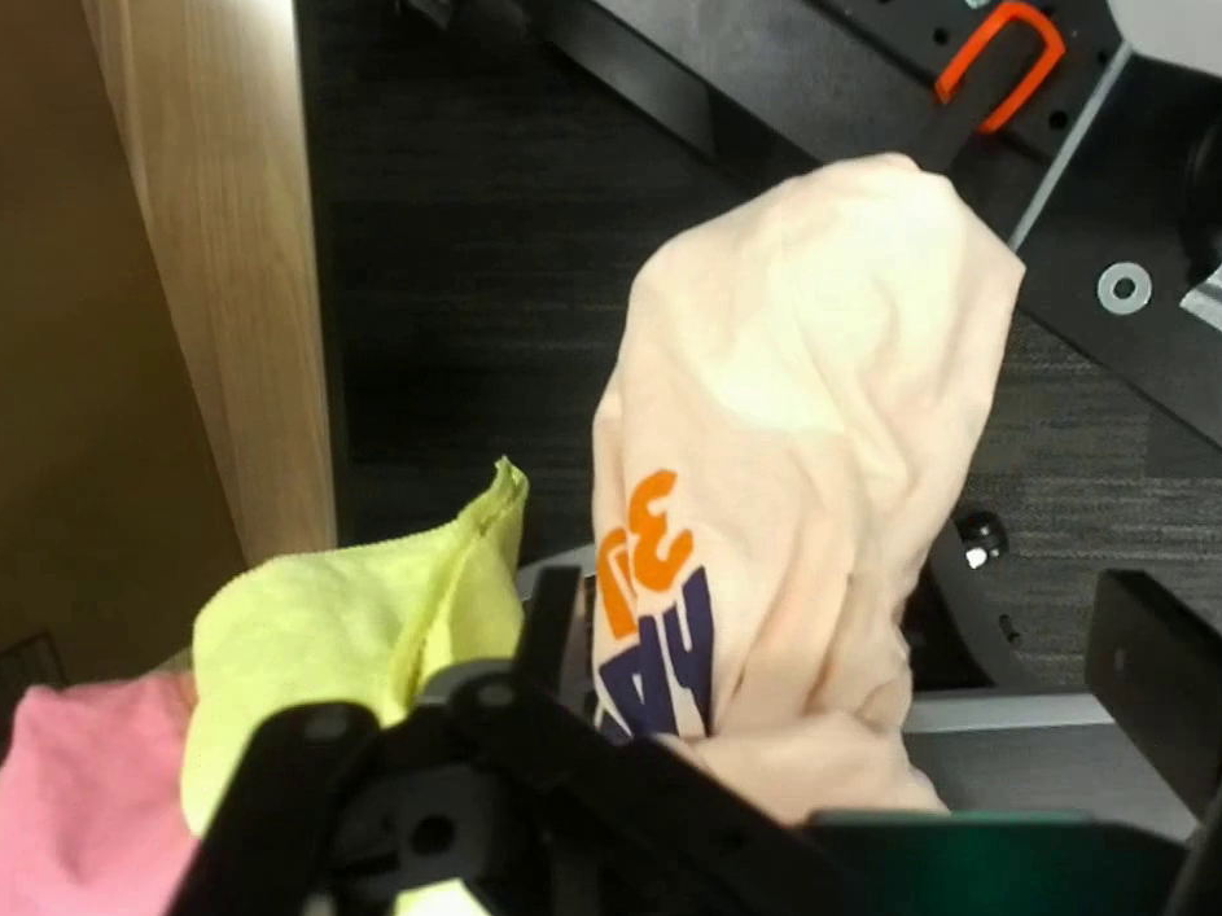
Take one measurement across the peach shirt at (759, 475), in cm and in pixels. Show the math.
Real span: about 12.7 cm
Opposite edges: (592, 451), (954, 505)
Apparent span = sqrt((954 - 592)^2 + (505 - 451)^2) = 366 px
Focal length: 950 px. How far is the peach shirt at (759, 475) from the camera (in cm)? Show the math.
Distance = focal length * real span / apparent span = 950 * 12.7 / 366 = 33.0 cm
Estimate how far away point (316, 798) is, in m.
0.10
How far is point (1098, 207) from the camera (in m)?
0.37
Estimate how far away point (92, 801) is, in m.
0.30
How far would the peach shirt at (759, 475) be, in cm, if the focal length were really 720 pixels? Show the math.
Distance = focal length * real span / apparent span = 720 * 12.7 / 366 = 25.0 cm
